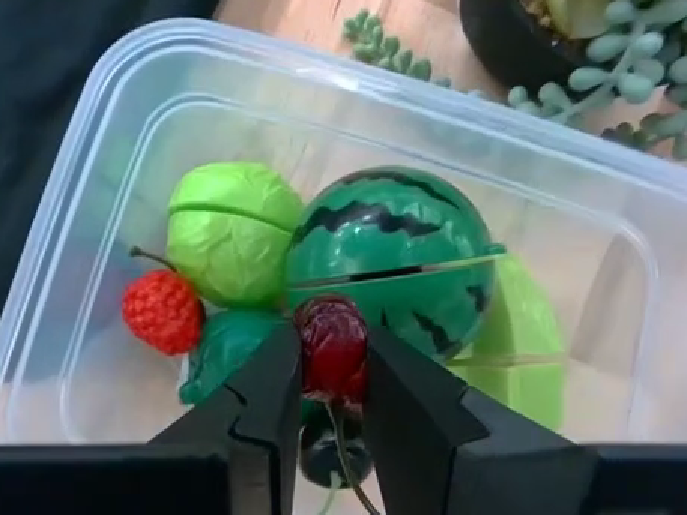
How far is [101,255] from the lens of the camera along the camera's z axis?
126mm

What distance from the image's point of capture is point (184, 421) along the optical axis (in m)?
0.061

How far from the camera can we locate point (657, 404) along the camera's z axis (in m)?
0.217

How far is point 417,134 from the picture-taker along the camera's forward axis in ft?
0.434

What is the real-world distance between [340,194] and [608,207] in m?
0.076

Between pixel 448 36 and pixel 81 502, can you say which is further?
pixel 448 36

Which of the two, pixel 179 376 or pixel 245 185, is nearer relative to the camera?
pixel 245 185

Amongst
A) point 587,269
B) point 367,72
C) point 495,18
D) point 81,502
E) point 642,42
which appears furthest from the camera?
point 587,269

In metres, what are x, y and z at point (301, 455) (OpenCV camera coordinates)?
(-0.013, 0.061, 0.149)

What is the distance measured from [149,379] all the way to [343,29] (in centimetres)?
16.7

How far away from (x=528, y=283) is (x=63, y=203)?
14.4 centimetres

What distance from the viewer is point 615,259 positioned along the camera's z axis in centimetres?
22.0

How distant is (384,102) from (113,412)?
15.1 cm

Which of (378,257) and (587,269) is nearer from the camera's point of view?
(378,257)

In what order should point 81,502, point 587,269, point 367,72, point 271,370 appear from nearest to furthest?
1. point 81,502
2. point 271,370
3. point 367,72
4. point 587,269

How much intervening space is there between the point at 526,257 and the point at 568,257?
1.8 centimetres

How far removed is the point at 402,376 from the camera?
0.258ft

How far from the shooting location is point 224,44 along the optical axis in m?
0.116

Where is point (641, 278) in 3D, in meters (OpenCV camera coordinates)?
(0.127, 0.009, 0.222)

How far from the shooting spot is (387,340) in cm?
9.7

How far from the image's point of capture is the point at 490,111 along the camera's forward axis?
0.411 feet

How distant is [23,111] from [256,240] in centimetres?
11.1

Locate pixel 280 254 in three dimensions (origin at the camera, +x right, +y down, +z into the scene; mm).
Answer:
(-21, -1, 155)
